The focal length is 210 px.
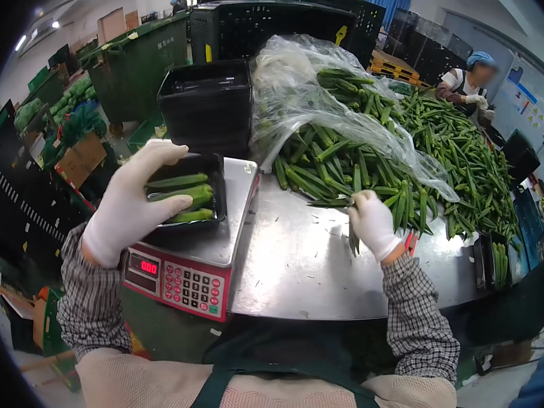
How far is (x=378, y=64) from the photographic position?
3.26 metres

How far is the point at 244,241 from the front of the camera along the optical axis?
44.1 centimetres

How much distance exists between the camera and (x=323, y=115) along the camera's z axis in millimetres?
473

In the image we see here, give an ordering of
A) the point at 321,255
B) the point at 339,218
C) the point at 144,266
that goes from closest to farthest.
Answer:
1. the point at 144,266
2. the point at 321,255
3. the point at 339,218

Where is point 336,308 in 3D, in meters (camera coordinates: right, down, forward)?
(0.124, 0.209, 0.365)

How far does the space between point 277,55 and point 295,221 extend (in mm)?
415

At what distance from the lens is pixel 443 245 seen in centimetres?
45.0

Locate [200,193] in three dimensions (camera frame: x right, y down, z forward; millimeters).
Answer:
(-122, -18, 341)

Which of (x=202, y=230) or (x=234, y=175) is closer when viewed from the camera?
(x=202, y=230)

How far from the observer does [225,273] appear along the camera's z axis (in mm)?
320

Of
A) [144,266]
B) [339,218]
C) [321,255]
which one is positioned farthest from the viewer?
[339,218]

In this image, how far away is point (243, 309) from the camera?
1.200ft

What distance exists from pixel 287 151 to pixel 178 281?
0.40m

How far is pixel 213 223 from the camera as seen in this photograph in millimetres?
345

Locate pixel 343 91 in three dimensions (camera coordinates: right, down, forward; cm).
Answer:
(20.7, -34.2, 53.6)

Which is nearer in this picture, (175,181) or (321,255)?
(175,181)

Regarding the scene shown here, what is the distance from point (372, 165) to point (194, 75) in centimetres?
52.8

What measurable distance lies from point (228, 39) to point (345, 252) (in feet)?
3.02

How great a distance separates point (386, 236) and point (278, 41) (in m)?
0.55

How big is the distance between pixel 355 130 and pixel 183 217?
437 millimetres

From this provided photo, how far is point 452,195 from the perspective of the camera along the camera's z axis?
47.0 centimetres

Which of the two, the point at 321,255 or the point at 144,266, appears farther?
the point at 321,255

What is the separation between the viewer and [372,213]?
33.6 cm
